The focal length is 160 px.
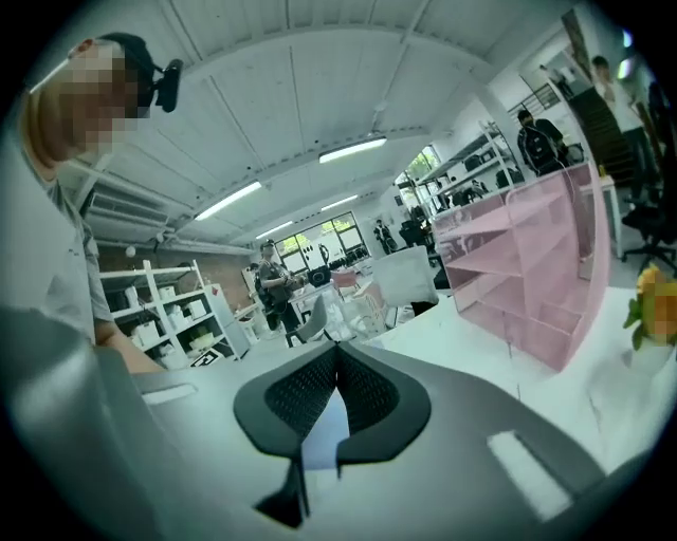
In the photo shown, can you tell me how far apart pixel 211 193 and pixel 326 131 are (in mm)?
2170

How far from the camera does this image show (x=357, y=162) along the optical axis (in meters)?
3.343

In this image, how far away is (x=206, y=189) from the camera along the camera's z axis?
6.596 ft

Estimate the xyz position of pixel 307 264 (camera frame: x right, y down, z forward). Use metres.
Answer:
(-0.951, -0.001, 4.697)

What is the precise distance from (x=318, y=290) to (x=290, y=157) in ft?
7.364

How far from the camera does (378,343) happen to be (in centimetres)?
44.7

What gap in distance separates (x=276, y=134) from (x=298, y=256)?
3348 mm

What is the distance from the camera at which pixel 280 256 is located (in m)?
4.656

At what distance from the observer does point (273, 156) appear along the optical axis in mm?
2140

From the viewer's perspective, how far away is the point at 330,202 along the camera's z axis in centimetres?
455.3

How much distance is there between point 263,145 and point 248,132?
34.7 centimetres

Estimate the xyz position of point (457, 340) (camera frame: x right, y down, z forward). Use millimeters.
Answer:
(279, 180, 305)

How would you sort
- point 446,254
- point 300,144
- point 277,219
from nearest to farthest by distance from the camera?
point 446,254, point 300,144, point 277,219

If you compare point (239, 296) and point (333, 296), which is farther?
point (239, 296)

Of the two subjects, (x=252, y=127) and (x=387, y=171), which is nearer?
(x=252, y=127)

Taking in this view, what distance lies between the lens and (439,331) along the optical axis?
1.211 ft

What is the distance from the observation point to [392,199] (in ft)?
15.824
